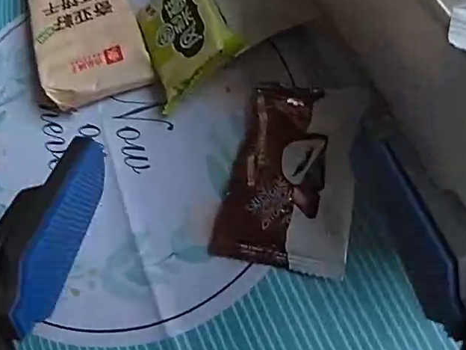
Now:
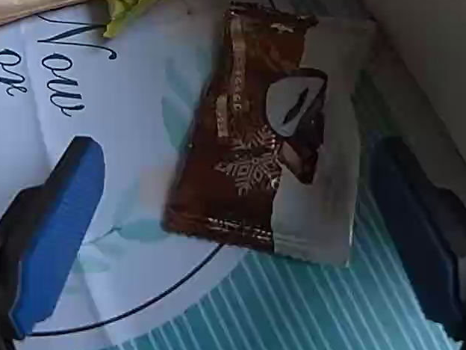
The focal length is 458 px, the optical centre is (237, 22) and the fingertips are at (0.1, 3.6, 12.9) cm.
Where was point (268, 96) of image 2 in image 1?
[284, 154]
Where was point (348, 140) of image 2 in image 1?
[342, 187]
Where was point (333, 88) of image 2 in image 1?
[333, 146]
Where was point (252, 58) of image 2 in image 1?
[273, 126]
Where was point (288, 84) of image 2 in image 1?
[298, 145]
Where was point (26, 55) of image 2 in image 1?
[104, 128]
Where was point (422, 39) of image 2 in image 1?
[403, 105]
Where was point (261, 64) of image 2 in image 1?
[279, 130]
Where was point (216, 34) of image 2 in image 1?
[247, 107]
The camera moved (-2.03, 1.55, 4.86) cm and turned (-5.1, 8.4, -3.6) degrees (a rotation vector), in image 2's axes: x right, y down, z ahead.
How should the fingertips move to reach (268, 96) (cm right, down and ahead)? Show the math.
In image 1: (284, 154)
Lens distortion: small
Corrected for the turn = (284, 154) rotated by (5.1, -8.4, 3.6) degrees = (209, 111)
Parallax in x = 209 − 268 = -59 px
Pixels from centre = 209 − 237 = -28 px
Depth = (focal length × move right − pixels from centre × move ahead) / parallax = (458 × (-2.03) − (-28) × 4.86) / (-59) = (-929.74 − (-136.08)) / (-59) = -793.66 / (-59) = 13.5 cm
Right of the camera = (x − centre x) × depth / focal length = (268 − 237) × 13.5 / 458 = 0.9 cm
Down from the camera = (y − centre y) × depth / focal length = (96 − 22) × 13.5 / 458 = 2.2 cm
From the fingertips = (right, down, depth) − fingertips = (0.9, 2.2, 13.5) − (0.1, 3.6, 12.9) = (0.8, -1.4, 0.6) cm
If I closed now, would that point be between the fingertips? maybe
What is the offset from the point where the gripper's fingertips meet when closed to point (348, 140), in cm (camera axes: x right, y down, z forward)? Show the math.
In image 1: (342, 187)
Lens distortion: noticeable, but triangulation still works here
Corrected for the turn = (342, 187) rotated by (5.1, -8.4, 3.6) degrees = (263, 143)
Parallax in x = 263 − 348 = -85 px
Pixels from centre = 263 − 237 = 26 px
Depth = (focal length × move right − pixels from centre × move ahead) / parallax = (458 × (-2.03) − 26 × 4.86) / (-85) = (-929.74 − 126.36) / (-85) = -1056.1 / (-85) = 12.4 cm
Right of the camera ≈ 3.2 cm
Down from the camera ≈ 3.4 cm
From the fingertips = (right, down, depth) − fingertips = (3.2, 3.4, 12.4) − (0.1, 3.6, 12.9) = (3.1, -0.2, -0.5) cm
If I closed now, would that point be between the fingertips? maybe
